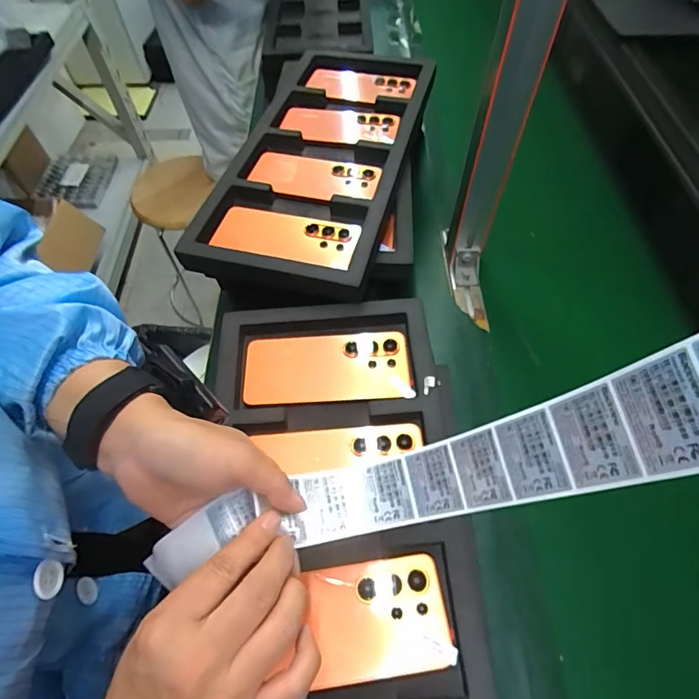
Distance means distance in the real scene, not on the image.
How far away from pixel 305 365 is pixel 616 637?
0.407 m

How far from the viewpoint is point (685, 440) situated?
0.518 ft

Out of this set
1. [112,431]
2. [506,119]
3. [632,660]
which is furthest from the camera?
[506,119]

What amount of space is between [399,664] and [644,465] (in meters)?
0.254

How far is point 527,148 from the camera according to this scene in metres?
1.246

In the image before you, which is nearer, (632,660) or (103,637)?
(103,637)

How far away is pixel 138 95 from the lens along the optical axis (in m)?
2.090

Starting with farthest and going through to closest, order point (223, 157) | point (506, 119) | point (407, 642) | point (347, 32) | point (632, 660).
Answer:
1. point (223, 157)
2. point (347, 32)
3. point (506, 119)
4. point (632, 660)
5. point (407, 642)

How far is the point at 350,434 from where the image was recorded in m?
0.422

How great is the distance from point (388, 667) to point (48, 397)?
0.988 feet

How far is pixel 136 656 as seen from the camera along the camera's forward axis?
0.204 meters

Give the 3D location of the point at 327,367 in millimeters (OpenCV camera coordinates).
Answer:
(-23, 19, 466)

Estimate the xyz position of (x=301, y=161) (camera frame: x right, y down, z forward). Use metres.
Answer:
(-0.065, -0.251, 0.587)

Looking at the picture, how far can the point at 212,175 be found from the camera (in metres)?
1.213

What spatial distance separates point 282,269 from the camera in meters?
0.477

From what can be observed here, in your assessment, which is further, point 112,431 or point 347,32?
point 347,32

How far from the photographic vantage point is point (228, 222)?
52.8cm

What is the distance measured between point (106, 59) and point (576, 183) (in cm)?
149.5

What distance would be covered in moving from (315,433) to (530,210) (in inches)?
46.53

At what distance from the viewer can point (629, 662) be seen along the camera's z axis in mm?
419

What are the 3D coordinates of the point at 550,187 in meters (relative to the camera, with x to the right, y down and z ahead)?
(0.573, -0.462, 1.253)

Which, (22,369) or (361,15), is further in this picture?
(361,15)

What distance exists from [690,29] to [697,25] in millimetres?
14
